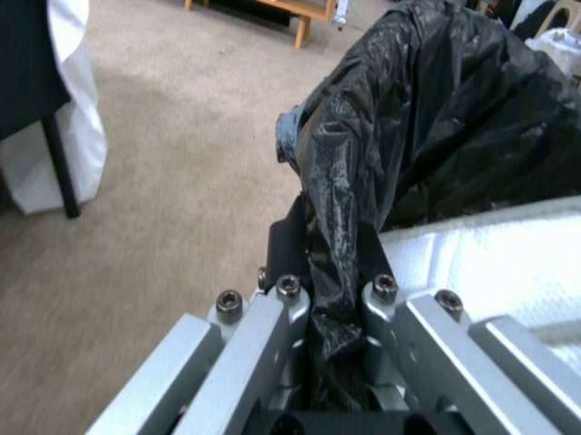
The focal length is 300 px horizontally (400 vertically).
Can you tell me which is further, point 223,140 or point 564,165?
point 223,140

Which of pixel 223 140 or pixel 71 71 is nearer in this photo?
pixel 71 71

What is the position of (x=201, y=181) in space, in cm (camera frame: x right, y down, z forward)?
(-23.6, -7.2, 78.3)

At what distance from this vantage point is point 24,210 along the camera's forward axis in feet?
1.945

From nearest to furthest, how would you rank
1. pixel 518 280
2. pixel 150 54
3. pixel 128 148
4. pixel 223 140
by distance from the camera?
pixel 518 280
pixel 128 148
pixel 223 140
pixel 150 54

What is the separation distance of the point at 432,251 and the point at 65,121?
25.05 inches

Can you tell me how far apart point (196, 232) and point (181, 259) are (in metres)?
0.070

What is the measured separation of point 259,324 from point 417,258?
6.47 inches

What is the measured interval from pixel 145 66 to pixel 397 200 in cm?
124.8

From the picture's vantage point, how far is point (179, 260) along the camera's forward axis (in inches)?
24.01

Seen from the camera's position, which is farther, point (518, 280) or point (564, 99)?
point (518, 280)

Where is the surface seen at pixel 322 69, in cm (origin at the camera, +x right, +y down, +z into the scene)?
(16.8, -57.7, 152.6)

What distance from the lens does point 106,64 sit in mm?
1107

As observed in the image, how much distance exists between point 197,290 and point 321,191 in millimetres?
516

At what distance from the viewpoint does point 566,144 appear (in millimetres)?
176

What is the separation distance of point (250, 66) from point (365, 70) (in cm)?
134.6

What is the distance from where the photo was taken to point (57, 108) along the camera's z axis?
514 millimetres

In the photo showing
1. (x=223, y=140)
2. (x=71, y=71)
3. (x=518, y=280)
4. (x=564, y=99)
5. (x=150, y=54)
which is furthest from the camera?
(x=150, y=54)

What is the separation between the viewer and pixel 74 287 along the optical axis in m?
0.529

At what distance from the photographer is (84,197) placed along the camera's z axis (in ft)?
2.078

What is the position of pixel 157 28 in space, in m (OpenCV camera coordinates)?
(-0.667, -0.713, 1.460)

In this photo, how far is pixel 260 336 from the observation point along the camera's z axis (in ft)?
0.250

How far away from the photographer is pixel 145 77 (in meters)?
1.099
